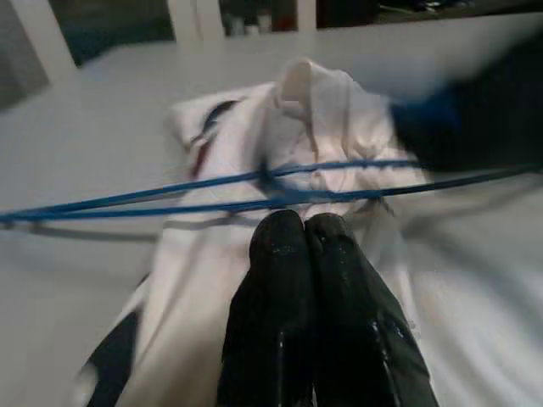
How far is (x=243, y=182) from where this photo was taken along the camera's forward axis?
0.169m

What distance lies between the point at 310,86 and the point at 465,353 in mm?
139

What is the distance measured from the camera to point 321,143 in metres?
0.178

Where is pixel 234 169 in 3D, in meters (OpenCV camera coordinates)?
(-0.020, -0.016, 0.174)

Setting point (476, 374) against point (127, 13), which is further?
point (127, 13)

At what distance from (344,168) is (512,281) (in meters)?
0.081

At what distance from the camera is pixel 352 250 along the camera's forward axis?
0.073m

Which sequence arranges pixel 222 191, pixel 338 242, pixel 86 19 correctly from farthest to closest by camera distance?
1. pixel 86 19
2. pixel 222 191
3. pixel 338 242

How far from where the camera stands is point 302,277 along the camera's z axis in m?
0.065

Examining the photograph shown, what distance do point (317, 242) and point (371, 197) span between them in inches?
3.18

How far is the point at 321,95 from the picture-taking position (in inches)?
7.19

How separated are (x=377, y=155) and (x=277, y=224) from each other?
10.6 cm

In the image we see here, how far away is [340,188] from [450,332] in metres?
0.074

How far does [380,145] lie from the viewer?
17.2 cm

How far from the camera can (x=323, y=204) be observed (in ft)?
0.489

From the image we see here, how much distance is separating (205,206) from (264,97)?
3.08 inches

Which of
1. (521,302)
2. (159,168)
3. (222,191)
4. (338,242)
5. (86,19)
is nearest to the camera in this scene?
(338,242)

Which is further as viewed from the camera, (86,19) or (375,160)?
(86,19)

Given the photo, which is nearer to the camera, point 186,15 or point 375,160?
point 375,160

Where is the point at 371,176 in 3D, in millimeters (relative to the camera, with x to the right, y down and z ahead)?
(45, -12, 162)

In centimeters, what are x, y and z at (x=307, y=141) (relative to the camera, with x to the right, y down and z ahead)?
(1.7, -3.2, 18.1)

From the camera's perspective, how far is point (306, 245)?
0.253 feet

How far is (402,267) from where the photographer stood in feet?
0.418
